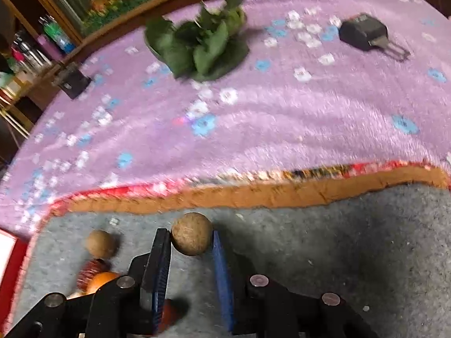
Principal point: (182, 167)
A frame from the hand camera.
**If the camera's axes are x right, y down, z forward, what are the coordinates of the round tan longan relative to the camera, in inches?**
(0.0, 1.1, 4.5)

